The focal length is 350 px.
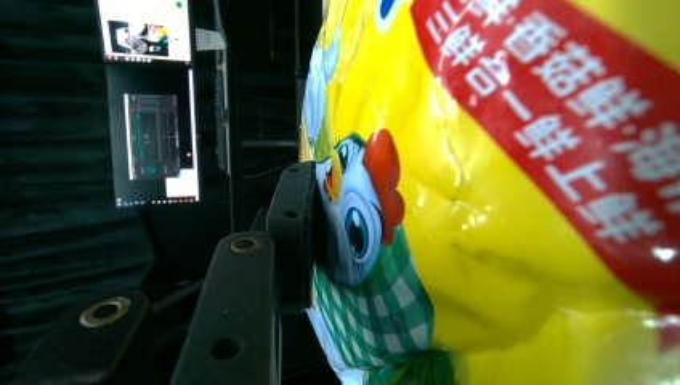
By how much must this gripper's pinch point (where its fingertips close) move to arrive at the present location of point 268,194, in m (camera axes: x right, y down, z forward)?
(-0.404, 0.008, 1.828)

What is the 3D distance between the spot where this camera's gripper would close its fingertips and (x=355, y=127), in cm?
3.7

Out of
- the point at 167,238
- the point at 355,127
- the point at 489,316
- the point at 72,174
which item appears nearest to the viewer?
the point at 489,316

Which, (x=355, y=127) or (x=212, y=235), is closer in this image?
(x=355, y=127)

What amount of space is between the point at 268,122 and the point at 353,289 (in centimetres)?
188.1

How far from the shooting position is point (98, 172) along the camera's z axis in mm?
2724

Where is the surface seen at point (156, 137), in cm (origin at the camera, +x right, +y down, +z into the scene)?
(-126.8, -38.8, 239.9)

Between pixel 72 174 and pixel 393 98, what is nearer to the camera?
pixel 393 98

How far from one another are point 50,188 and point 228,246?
3355 mm

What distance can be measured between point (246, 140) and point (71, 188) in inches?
76.11

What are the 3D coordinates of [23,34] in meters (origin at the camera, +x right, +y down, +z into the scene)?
(-2.281, -1.145, 2.499)

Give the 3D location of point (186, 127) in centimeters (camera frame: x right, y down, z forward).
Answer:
(-106.8, -45.9, 242.6)

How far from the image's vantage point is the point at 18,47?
2496mm

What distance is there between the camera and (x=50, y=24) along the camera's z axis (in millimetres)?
2544

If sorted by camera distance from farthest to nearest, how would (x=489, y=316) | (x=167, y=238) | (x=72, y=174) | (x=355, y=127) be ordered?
(x=72, y=174)
(x=167, y=238)
(x=355, y=127)
(x=489, y=316)

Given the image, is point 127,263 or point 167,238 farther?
point 127,263

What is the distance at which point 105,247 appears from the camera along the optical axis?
9.114 ft

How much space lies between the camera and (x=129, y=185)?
2.413 m

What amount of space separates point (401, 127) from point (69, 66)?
11.138ft

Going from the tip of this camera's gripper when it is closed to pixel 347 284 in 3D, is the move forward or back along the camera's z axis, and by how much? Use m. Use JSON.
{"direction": "back", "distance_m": 0.026}

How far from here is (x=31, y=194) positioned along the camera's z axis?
259.7cm

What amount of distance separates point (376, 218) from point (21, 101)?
3454mm

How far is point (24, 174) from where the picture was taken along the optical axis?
8.437 feet

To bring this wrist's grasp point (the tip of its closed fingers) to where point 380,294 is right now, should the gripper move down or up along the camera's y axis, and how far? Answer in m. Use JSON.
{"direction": "down", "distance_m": 0.020}

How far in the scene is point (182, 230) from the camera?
7.505 ft

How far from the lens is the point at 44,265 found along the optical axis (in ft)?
8.734
